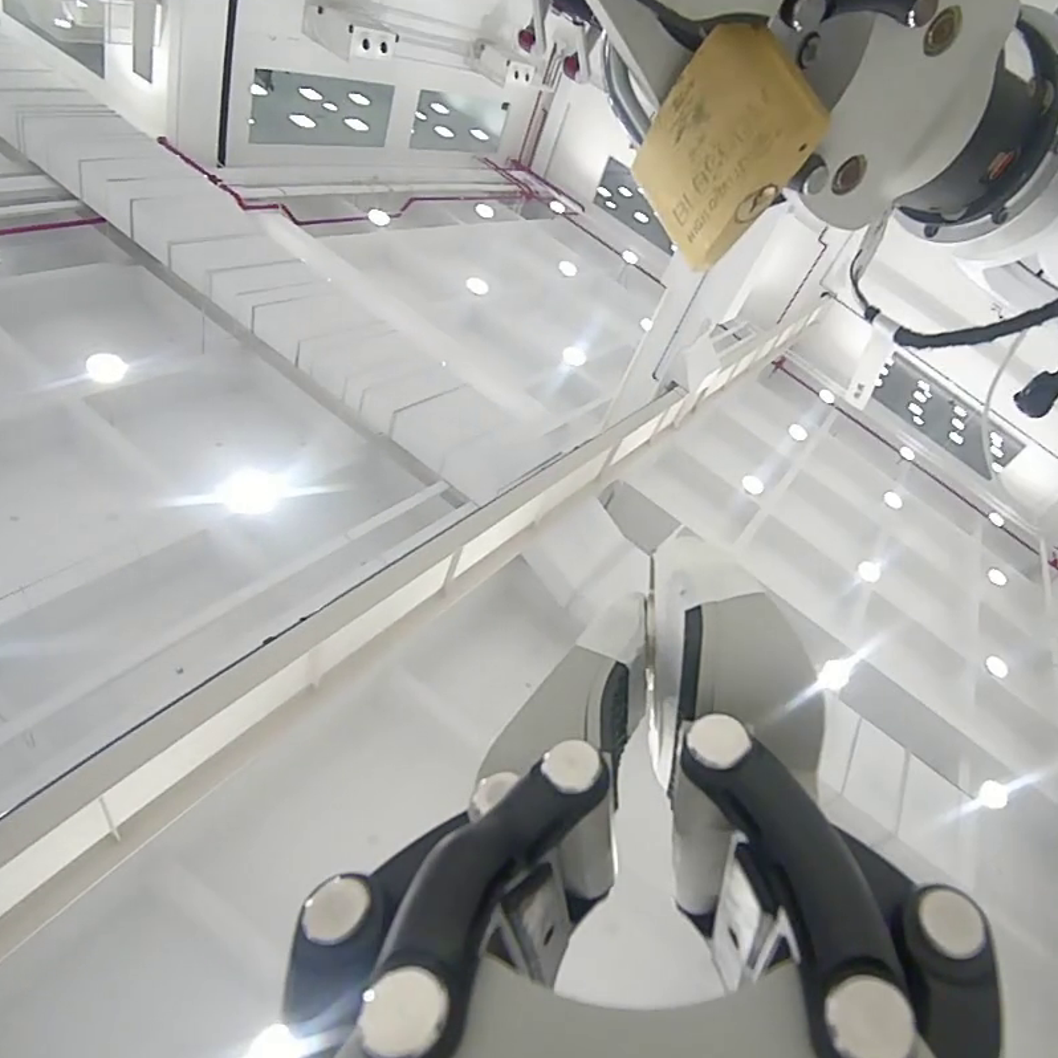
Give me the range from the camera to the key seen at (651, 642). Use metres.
about 0.117m
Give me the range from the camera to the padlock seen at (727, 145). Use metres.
about 0.132m
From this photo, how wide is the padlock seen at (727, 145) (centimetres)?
about 4.1cm
